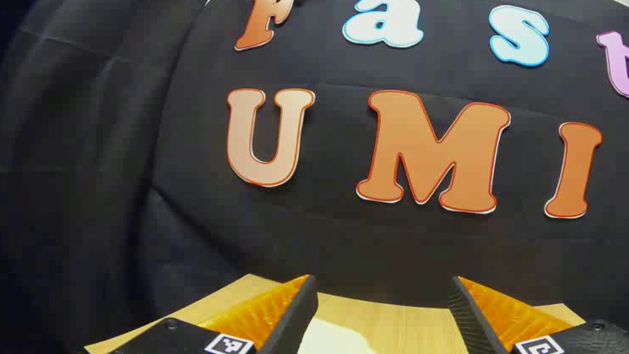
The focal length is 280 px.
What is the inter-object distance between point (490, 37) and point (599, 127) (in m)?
0.444

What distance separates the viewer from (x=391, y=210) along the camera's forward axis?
28.34 inches

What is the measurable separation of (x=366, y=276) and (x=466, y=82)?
2.345ft

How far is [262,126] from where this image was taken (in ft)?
2.640

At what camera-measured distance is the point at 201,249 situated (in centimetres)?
103.6

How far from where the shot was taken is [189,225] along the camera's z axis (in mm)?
1037

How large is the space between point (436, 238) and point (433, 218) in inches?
2.79

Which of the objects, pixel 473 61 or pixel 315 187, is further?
pixel 315 187

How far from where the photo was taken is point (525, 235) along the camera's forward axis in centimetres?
55.8

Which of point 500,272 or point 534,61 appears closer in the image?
point 534,61

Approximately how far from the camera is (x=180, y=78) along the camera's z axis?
0.957 m

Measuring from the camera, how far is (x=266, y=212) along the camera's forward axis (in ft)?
2.875

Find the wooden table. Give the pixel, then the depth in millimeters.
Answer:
[412, 335], 643 millimeters

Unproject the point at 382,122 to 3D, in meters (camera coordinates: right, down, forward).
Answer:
(0.173, -0.160, 0.674)

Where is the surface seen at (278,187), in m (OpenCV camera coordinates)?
(-0.114, 0.036, 0.836)

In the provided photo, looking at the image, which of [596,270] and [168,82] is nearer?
[596,270]

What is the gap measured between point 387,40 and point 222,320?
2.550ft

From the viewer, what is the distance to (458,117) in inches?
23.36
